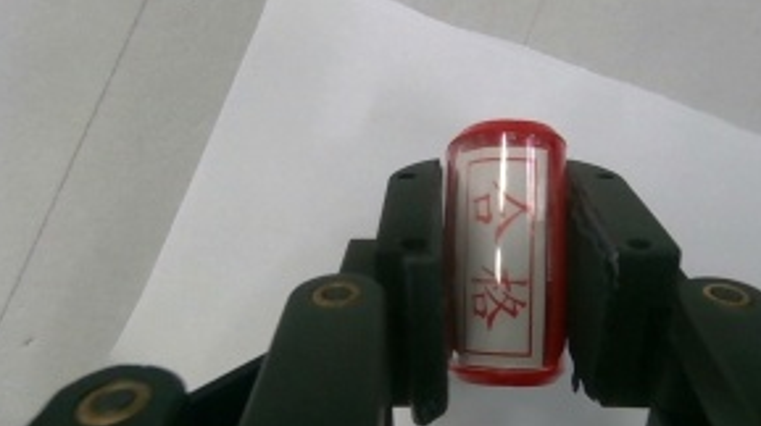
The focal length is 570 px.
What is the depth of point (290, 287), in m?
0.134
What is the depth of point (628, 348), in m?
0.088
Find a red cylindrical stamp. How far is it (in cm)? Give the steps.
Location: (504, 190)
Opposite edges: (505, 122), (505, 385)
Apparent size = 385 - 122 = 263 px
Real size ≈ 4.7 cm
Depth = focal length * real size / apparent size = 570 * 4.7 / 263 = 10.2 cm
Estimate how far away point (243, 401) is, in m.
0.077
